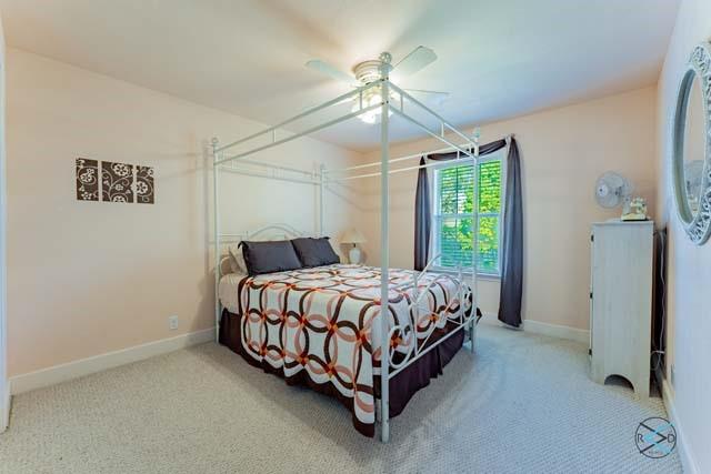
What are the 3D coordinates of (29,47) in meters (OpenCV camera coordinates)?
(-2.26, -1.32, 2.04)

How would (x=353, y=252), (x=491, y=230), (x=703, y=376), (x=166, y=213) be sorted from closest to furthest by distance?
(x=703, y=376) < (x=166, y=213) < (x=491, y=230) < (x=353, y=252)

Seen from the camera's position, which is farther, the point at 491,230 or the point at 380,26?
the point at 491,230

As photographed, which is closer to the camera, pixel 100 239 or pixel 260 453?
pixel 260 453

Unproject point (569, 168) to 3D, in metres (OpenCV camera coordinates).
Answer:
(2.21, -0.71, 3.04)

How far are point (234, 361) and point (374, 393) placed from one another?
4.97 ft

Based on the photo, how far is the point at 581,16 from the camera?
1.75 metres

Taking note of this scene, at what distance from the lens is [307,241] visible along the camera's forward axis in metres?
3.54

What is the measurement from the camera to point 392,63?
221 centimetres

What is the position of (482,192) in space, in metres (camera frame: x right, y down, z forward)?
(1.58, -0.55, 3.67)

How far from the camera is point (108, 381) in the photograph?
7.34 ft

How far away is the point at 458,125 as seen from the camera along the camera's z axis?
11.8 feet

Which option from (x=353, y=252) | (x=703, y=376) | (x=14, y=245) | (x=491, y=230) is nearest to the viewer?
(x=703, y=376)

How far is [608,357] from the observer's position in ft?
7.03

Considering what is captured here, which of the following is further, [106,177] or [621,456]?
[106,177]

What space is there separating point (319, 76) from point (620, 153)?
2867 millimetres

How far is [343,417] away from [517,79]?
291 cm

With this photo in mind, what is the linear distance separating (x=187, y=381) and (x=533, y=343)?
10.3 feet

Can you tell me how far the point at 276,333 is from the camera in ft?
7.48

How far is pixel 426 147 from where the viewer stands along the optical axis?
13.5ft

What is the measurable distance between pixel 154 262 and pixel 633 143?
14.9ft

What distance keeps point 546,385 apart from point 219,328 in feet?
9.59

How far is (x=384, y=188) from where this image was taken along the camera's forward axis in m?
1.64
